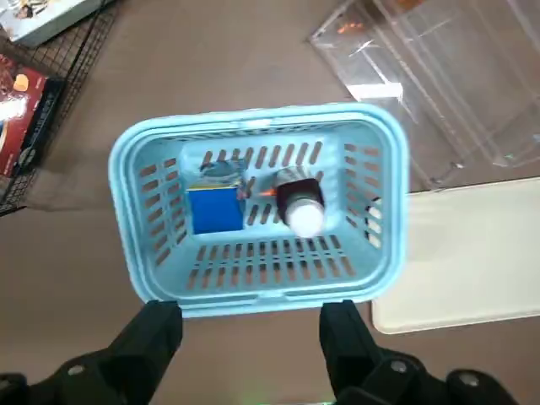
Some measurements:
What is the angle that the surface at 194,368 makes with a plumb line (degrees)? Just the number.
90
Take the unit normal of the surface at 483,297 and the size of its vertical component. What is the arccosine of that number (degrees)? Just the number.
0
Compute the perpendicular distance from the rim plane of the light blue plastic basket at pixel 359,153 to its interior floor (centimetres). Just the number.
17.9
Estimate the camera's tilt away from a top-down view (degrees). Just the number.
14
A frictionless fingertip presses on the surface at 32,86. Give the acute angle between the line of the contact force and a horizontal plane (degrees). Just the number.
88
